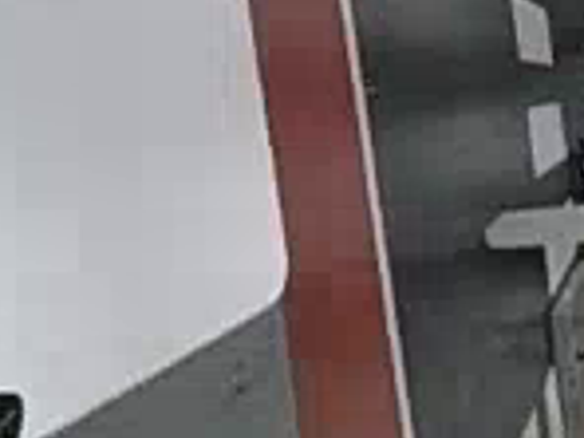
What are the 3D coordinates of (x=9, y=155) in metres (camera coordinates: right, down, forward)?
(-0.134, -0.031, 0.421)

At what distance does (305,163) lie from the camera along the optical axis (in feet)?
9.01

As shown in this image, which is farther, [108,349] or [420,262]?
[420,262]

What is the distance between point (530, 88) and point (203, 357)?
17.415 ft

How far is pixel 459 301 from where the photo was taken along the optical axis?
4179 millimetres

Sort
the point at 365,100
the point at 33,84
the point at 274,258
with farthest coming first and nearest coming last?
the point at 365,100, the point at 274,258, the point at 33,84

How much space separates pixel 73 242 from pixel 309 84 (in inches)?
95.70

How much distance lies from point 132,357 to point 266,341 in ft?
6.25

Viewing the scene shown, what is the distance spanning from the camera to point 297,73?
2759mm

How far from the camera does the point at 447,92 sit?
4.40 meters

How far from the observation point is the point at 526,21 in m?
6.82

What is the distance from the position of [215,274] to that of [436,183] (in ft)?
11.55

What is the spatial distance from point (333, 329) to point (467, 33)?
2769 mm

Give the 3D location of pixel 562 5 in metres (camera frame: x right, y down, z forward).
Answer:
(2.927, -2.308, 8.952)

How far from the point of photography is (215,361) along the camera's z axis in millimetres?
2130

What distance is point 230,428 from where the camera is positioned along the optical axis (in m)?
2.17

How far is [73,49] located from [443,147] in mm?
3871

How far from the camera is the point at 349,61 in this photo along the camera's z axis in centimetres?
318.9

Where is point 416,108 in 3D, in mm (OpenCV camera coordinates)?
(575, -510, 3884)

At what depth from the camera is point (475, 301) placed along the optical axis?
4.43 metres

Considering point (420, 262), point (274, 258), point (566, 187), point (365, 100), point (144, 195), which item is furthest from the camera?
point (566, 187)

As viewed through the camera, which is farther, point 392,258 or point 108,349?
point 392,258
